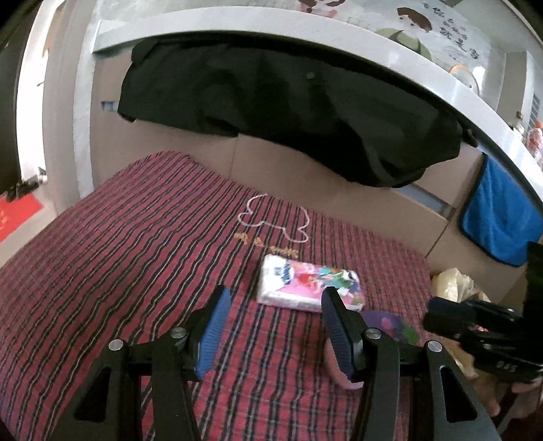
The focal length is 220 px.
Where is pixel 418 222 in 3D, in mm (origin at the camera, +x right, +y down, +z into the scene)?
(279, 1, 351)

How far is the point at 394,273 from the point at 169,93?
494 millimetres

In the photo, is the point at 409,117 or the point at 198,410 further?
the point at 409,117

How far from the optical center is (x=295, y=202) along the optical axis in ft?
1.319

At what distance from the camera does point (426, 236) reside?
356 millimetres

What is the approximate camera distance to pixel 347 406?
0.415 ft

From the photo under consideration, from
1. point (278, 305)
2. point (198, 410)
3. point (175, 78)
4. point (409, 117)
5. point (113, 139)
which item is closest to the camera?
point (198, 410)

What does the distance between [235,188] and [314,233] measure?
16.2 cm

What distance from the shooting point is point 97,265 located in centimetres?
17.8

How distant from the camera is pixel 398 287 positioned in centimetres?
27.7

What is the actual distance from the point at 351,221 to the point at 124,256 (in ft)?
1.202

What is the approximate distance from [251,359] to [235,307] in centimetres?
5.4

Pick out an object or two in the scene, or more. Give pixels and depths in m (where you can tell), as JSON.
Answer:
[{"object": "blue towel", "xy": [502, 220]}, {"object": "black cloth", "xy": [292, 110], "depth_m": 0.297}, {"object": "pale bag", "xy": [452, 281], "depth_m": 0.302}, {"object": "colourful tissue pack", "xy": [310, 288], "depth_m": 0.205}, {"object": "red checked mat", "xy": [132, 256], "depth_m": 0.205}]

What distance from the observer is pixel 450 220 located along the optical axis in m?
0.325

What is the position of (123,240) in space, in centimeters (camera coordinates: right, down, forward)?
(-17.9, 2.1, 22.0)

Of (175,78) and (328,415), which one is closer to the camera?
(328,415)

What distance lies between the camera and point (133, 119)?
1.126 feet

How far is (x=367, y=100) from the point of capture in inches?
10.23
